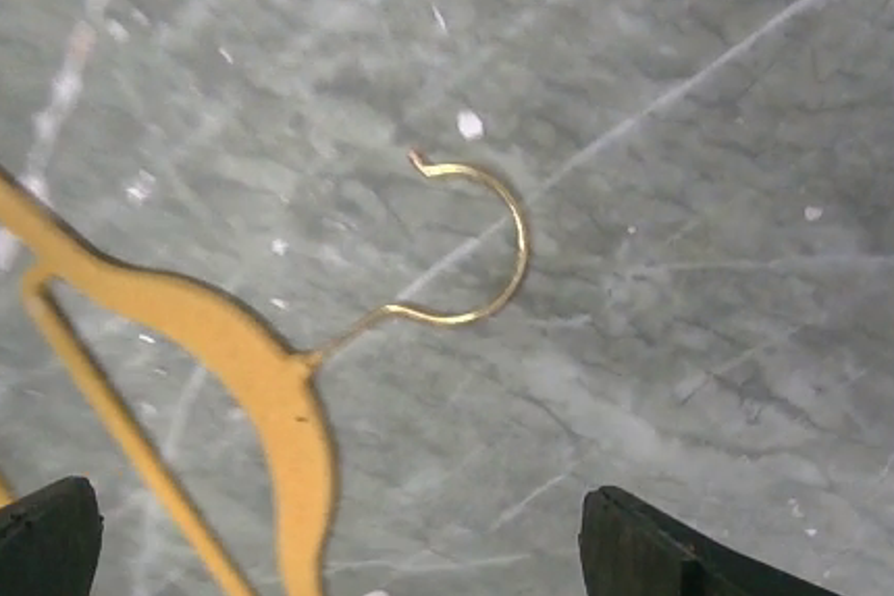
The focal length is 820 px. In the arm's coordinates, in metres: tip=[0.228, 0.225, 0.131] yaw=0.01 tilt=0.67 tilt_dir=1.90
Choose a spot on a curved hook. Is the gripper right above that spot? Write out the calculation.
Curved hook: at (317, 358)
Where the gripper would land: (448, 365)
Offset right in the picture ≈ -0.042 m
Offset up in the picture ≈ 0.000 m
Picture right, in the arm's axes = (cos(yaw), sin(yaw)) = (cos(0.01), sin(0.01)) = (1.000, 0.010)
Picture up, in the arm's axes = (-sin(yaw), cos(yaw)) = (-0.010, 1.000)
Move = offset right × picture right + offset up × picture up = -0.042 × (1.000, 0.010) + 0.000 × (-0.010, 1.000) = (-0.042, 0.000) m
Target = tip + move = (0.228, 0.225) + (-0.042, 0.000) = (0.186, 0.225) m
Distance to move = √((-0.042)² + 0.000²) = 0.042 m
Lined up (within 0.02 m)? 0.042 ≥ 0.02, so no
